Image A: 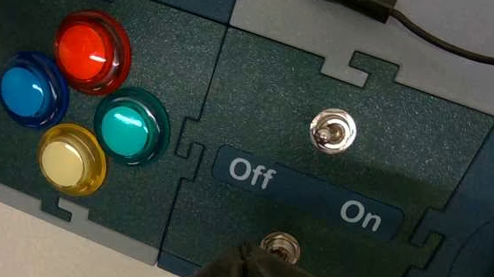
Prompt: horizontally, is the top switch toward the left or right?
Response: right

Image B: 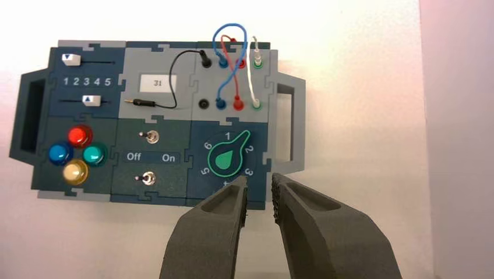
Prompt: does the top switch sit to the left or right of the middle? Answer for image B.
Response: left

